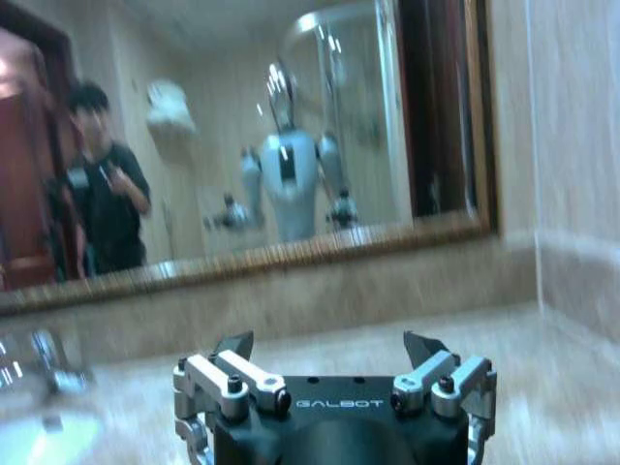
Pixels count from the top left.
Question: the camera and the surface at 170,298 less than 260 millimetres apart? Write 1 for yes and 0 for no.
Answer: 0

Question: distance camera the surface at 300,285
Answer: about 610 millimetres

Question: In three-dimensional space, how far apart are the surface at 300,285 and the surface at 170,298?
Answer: about 264 millimetres

